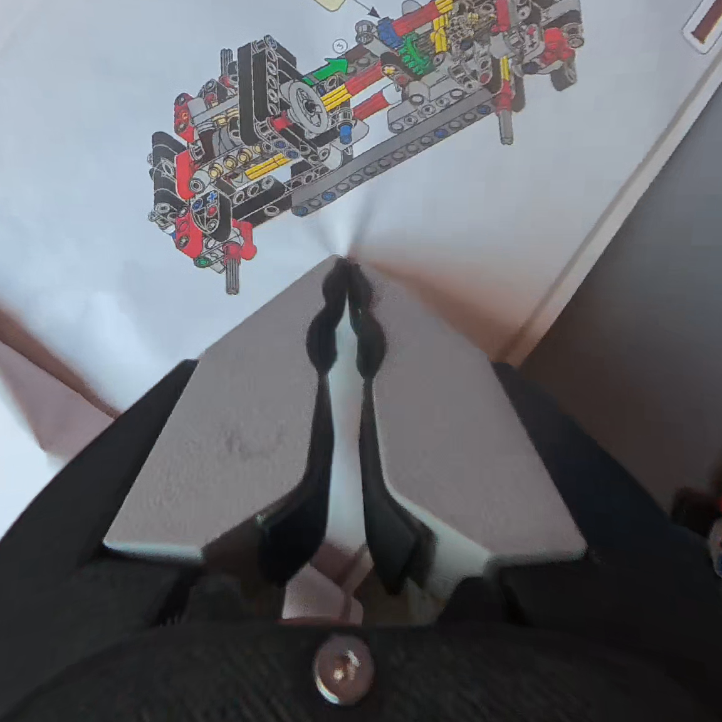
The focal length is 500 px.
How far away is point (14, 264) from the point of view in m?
0.14

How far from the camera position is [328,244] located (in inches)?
5.87

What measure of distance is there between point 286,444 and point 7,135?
0.14 meters

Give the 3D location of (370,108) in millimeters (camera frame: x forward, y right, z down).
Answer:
(149, 2, -78)

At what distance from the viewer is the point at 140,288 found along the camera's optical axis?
14.5 centimetres

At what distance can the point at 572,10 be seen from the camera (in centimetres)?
15.3

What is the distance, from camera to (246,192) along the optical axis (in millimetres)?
146

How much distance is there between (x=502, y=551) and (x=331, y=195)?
11.4 cm

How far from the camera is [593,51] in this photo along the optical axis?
0.505 feet

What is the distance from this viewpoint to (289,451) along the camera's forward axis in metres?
0.08

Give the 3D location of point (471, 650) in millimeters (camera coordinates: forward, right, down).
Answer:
(54, 11, 29)

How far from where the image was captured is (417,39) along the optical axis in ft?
0.49

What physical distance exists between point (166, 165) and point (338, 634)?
0.446ft

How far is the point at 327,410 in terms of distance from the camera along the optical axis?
0.09 metres

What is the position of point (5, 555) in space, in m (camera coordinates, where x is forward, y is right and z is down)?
(0.065, -0.045, 0.024)
